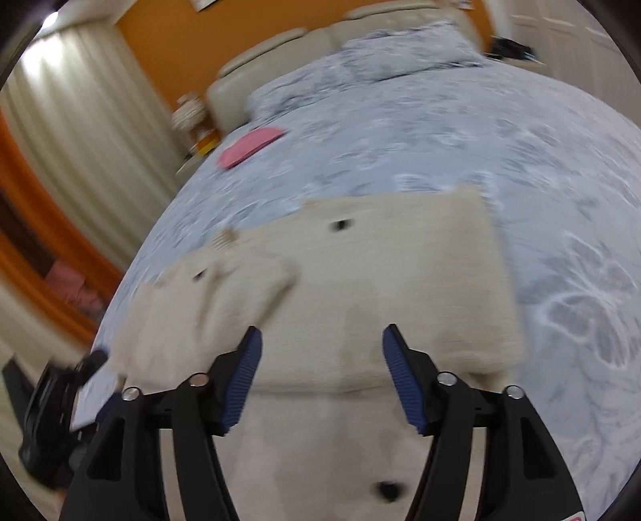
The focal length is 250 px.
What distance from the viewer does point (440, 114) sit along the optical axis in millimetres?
414

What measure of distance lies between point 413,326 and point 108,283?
4.770 ft

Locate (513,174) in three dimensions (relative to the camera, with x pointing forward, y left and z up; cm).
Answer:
(23.1, -24.6, 12.3)

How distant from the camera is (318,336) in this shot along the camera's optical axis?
0.670 ft

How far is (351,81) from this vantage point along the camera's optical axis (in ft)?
2.917

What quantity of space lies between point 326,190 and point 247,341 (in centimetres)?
30.8

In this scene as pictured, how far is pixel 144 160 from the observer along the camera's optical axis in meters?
1.280

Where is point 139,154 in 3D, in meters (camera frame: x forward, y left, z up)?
(1.234, 1.260, 0.792)

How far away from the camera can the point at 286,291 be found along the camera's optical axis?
252mm

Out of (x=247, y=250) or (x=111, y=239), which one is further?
(x=111, y=239)

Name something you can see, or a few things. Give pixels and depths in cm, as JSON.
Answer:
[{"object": "folded pink garment", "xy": [250, 146], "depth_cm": 70.6}]

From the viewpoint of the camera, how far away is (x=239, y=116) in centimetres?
131.3

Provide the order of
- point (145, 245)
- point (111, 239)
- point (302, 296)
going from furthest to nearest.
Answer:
point (111, 239) → point (145, 245) → point (302, 296)

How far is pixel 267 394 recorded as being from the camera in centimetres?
18.4

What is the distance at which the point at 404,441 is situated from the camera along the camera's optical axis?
123 mm

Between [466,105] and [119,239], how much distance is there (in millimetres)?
1637

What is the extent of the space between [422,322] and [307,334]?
9.7 centimetres
